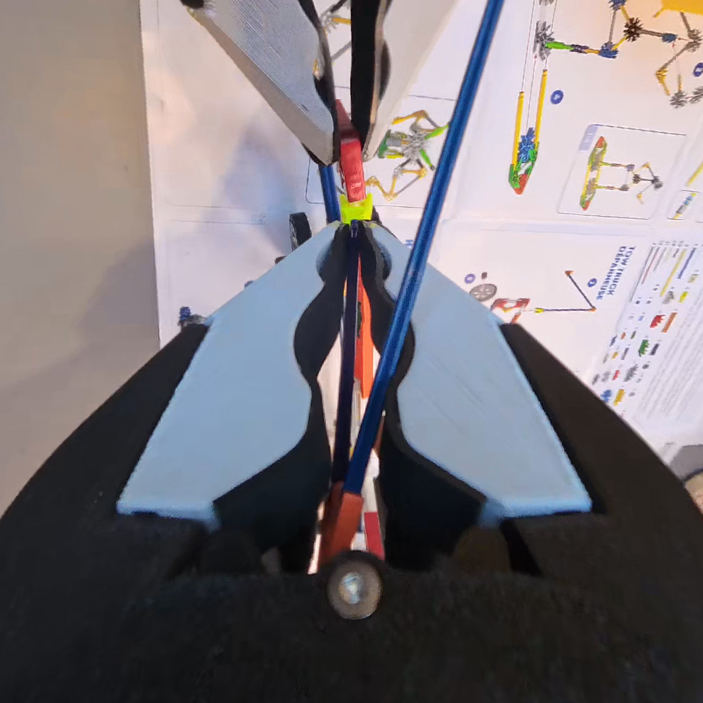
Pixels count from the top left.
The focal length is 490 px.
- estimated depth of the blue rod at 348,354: 11.4 cm
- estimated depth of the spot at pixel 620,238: 28.8 cm
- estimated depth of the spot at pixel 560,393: 8.2 cm
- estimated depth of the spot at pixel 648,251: 30.1 cm
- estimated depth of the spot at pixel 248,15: 9.1 cm
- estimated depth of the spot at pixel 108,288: 23.2 cm
